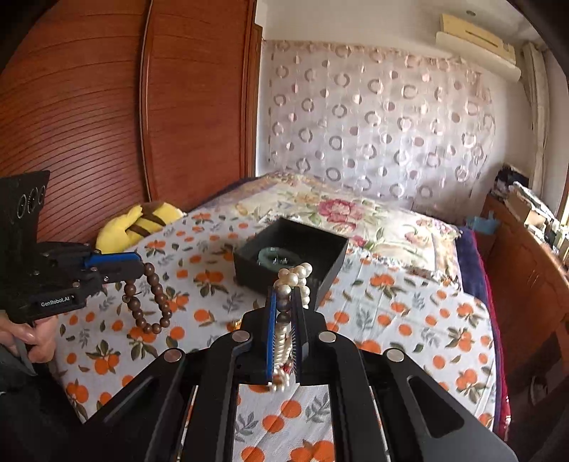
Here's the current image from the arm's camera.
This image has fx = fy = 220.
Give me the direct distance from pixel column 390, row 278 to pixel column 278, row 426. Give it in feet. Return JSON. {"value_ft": 0.9}
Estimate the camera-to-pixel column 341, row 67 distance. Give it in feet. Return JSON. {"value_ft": 5.0}
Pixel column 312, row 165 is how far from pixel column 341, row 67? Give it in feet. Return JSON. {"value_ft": 3.5}
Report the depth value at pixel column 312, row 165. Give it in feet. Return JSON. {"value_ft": 7.1}
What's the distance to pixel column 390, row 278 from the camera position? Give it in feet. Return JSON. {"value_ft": 1.1}
